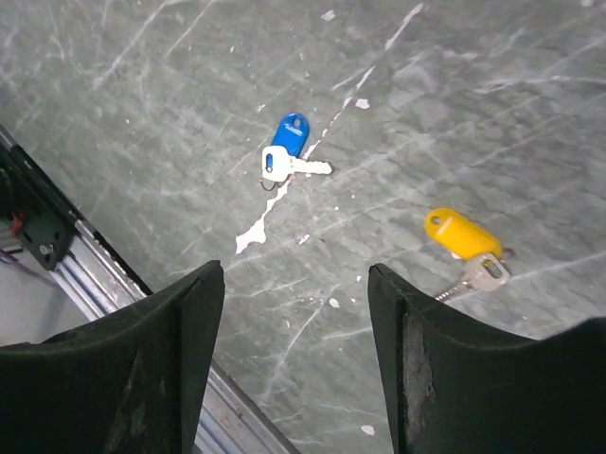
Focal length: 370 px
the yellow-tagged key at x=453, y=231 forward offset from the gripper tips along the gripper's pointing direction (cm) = 6.0
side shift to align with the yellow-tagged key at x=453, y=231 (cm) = 9.1 right
